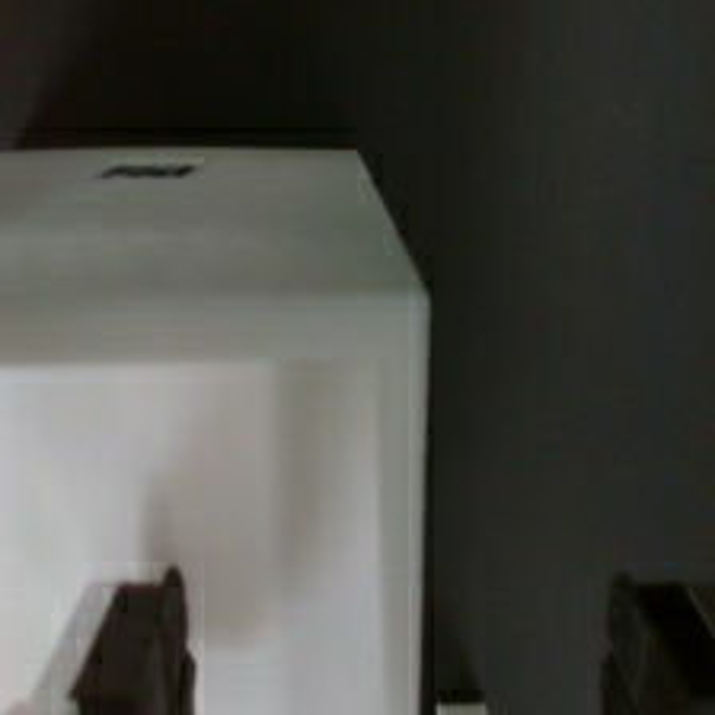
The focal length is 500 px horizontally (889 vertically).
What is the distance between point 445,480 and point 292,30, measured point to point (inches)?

Close to 4.2 in.

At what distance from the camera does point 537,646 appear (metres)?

Looks like 0.211 m.

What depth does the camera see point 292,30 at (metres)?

Approximately 0.165 m.

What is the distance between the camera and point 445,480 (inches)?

7.7 in.

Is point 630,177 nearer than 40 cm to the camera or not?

Yes

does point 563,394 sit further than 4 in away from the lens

Yes

